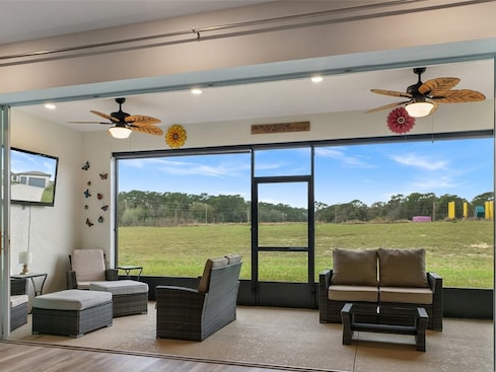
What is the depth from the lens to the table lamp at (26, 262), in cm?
544.9
